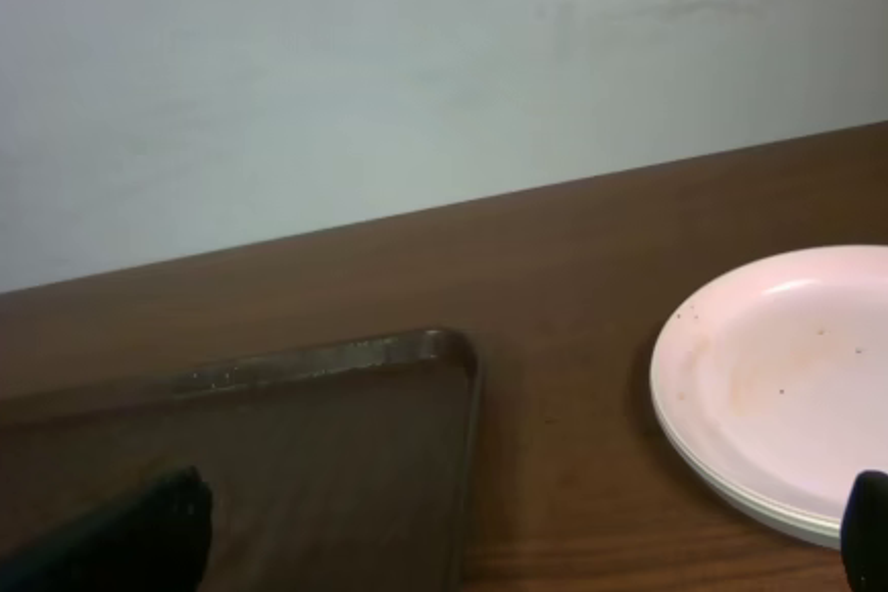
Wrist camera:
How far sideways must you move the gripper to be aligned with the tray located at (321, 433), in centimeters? left by 12
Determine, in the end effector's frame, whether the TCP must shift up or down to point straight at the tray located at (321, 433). down
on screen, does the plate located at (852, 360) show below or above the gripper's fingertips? above
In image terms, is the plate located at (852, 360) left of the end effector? no
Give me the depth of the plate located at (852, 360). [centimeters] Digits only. 33
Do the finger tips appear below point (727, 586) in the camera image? no
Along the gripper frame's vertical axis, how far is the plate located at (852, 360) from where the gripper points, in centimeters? down by 11
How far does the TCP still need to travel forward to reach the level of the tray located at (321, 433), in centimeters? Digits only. 23
